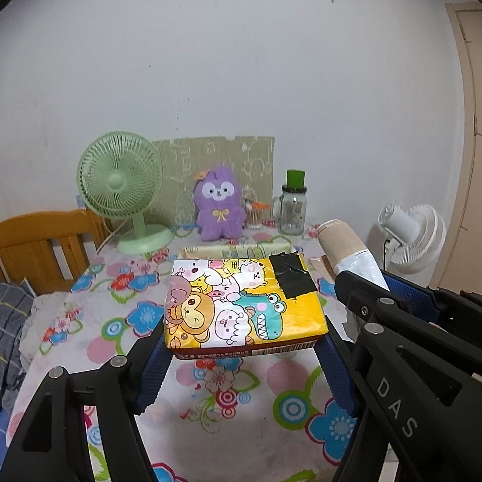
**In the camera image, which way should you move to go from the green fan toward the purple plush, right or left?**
Right.

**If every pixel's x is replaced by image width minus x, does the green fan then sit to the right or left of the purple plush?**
Right.

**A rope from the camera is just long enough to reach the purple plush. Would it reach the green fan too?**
Yes.

